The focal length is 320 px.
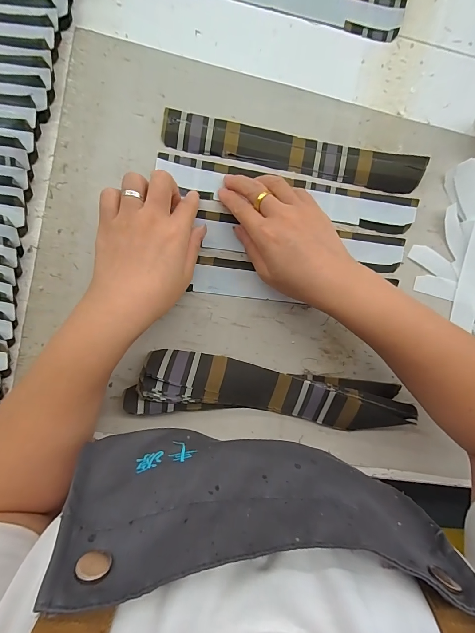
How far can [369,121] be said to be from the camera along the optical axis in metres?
0.323

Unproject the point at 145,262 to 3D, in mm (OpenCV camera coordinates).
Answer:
(-68, -40, 232)

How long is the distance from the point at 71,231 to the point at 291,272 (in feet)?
0.675

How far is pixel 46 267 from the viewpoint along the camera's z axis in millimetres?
290

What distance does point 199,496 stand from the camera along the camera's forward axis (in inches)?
6.68

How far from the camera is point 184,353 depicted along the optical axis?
297 mm

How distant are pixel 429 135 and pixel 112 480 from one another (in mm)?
421

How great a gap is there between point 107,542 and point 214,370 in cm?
15.8

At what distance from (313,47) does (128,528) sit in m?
0.420

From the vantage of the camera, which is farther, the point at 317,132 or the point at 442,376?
the point at 317,132

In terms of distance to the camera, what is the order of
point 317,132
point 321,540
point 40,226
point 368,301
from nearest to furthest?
point 321,540 → point 368,301 → point 40,226 → point 317,132

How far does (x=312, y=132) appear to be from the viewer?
1.038ft

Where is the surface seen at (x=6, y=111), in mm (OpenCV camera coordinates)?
(-199, -177, 272)

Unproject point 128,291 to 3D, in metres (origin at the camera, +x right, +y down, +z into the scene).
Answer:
(-0.078, -0.018, 0.226)

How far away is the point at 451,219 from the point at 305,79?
20.7cm

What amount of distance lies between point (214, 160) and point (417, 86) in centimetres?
22.6

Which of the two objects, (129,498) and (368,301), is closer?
(129,498)

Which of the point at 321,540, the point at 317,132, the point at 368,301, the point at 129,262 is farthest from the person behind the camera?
the point at 317,132

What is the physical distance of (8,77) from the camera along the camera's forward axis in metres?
0.273

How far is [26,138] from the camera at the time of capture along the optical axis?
0.883 ft

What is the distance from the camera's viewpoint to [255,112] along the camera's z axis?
1.011ft

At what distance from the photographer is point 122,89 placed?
29.2 cm
